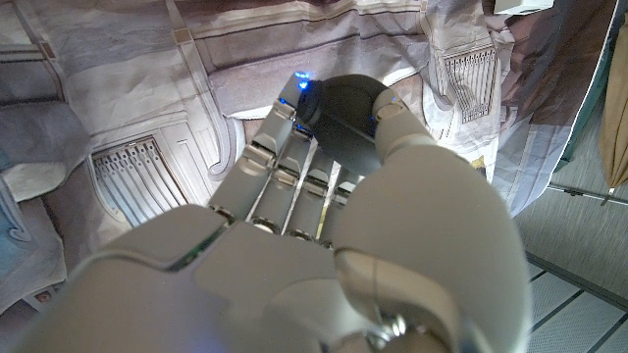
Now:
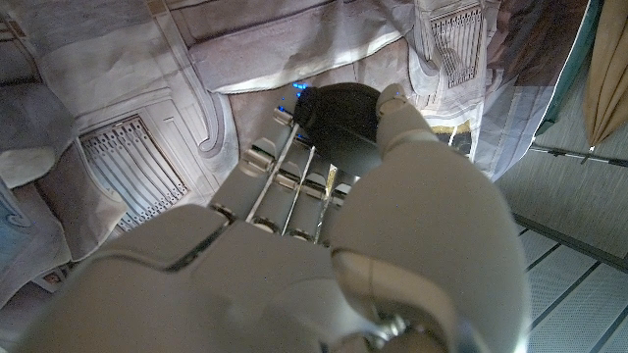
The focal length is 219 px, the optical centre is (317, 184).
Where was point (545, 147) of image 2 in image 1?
[560, 186]
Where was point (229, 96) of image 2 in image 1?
[243, 121]
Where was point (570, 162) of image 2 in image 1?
[589, 203]
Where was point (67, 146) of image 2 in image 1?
[78, 163]
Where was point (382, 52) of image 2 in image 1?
[396, 86]
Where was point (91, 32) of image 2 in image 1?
[117, 57]
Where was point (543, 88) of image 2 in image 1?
[559, 128]
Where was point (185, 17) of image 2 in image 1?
[208, 46]
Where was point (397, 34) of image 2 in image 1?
[412, 70]
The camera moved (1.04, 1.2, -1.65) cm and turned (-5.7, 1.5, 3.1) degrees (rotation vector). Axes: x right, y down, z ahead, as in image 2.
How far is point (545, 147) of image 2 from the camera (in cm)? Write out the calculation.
Match in image 1: (560, 186)
Lens distortion: small
Without the rotation = (560, 186) rotated by (5.7, -1.5, -3.1) degrees = (548, 152)
Shift in y = 152 - 147 = 5 px, too small to triangulate
Depth ~ 152.5 cm
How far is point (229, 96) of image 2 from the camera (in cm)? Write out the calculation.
Match in image 1: (243, 121)
Lens distortion: small, but non-square pixels can throw off triangulation
Depth ~ 45.6 cm
